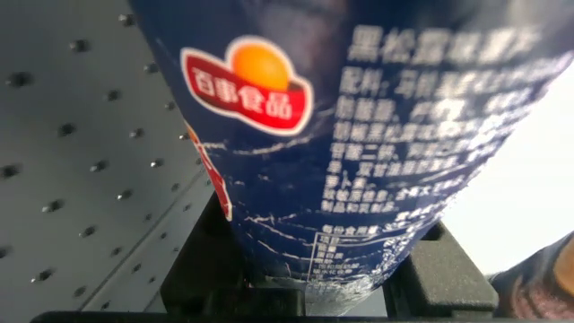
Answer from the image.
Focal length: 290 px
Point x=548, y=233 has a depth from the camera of 23.4cm.
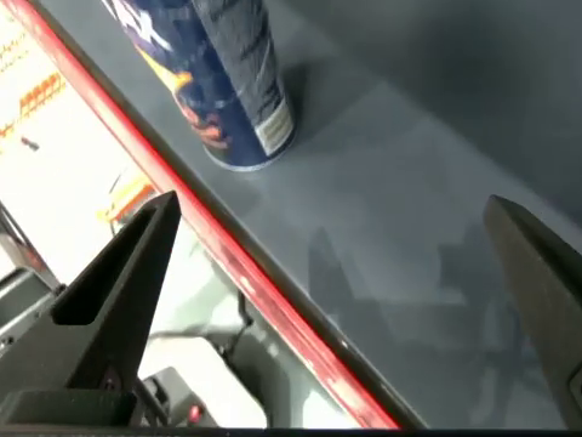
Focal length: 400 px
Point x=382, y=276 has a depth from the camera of 23.8cm.
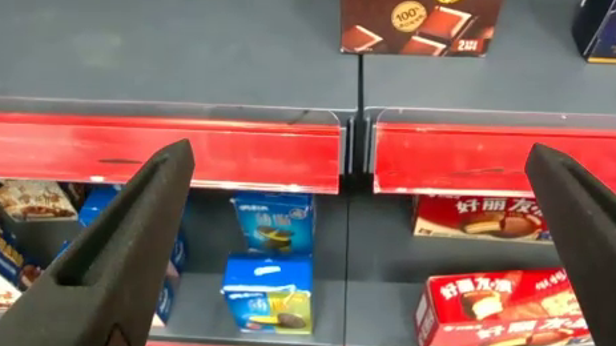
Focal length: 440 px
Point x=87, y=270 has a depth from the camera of 8.4cm.
